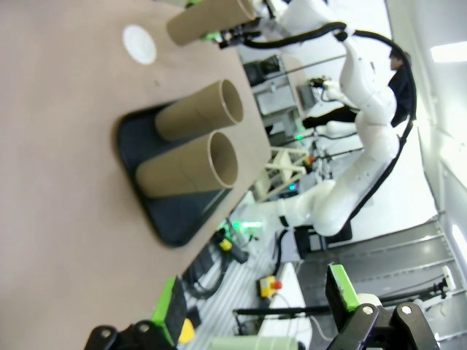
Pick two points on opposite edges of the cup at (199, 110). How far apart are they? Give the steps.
True span: about 16.8 cm
Edge pixels: (155, 125), (239, 98)
Apparent span = sqrt((239 - 155)^2 + (125 - 98)^2) = 88 px
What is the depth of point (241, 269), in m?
0.99
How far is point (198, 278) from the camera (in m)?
0.72
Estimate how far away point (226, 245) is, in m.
0.85
